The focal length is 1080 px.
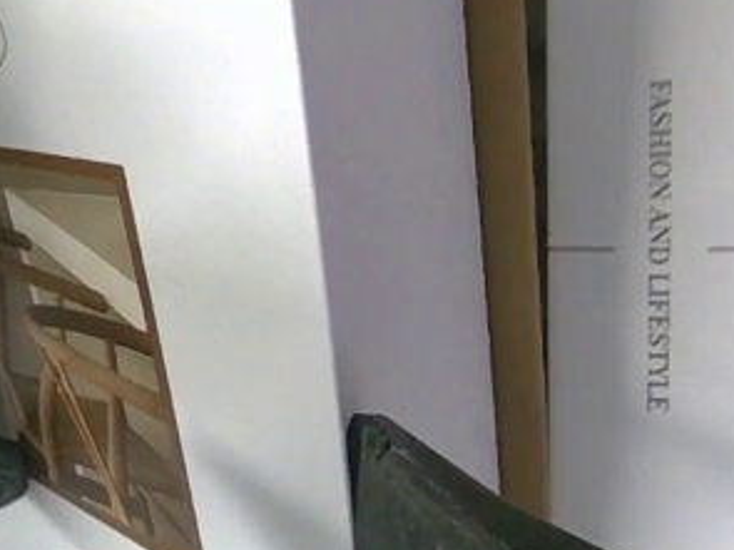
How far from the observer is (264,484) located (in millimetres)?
161

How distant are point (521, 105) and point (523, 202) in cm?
1.4

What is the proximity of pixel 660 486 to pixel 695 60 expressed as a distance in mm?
71

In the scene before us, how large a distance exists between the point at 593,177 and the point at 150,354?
0.082 m

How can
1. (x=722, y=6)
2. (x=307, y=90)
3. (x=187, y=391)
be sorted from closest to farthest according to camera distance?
1. (x=307, y=90)
2. (x=187, y=391)
3. (x=722, y=6)

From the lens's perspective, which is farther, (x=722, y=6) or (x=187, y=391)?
(x=722, y=6)

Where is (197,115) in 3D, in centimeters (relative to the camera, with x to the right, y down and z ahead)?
(-2.2, -2.1, 14.1)

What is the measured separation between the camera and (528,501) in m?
0.183

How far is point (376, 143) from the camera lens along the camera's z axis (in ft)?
0.463

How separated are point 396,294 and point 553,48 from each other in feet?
0.223

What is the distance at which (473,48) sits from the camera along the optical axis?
0.505 ft

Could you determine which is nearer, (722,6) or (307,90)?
(307,90)

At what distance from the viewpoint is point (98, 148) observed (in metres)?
0.157

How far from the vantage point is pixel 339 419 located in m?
0.146

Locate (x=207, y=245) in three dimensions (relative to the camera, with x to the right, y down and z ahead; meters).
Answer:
(-0.022, -0.004, 0.149)

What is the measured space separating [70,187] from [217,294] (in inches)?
1.29

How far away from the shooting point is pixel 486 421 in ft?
0.568

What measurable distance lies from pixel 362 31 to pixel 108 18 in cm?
3.5

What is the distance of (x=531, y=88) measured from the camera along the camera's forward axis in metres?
0.203

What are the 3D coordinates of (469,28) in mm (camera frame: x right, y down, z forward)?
(13, -33, 153)

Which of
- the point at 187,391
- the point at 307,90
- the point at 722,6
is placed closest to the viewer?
the point at 307,90

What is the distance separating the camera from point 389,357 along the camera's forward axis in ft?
0.496
